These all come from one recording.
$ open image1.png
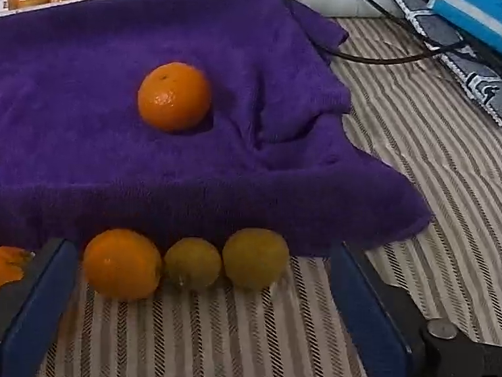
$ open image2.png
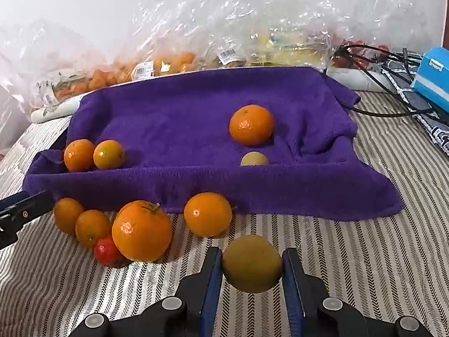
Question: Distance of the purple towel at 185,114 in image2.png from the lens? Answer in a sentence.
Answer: I'd say 12.2 inches.

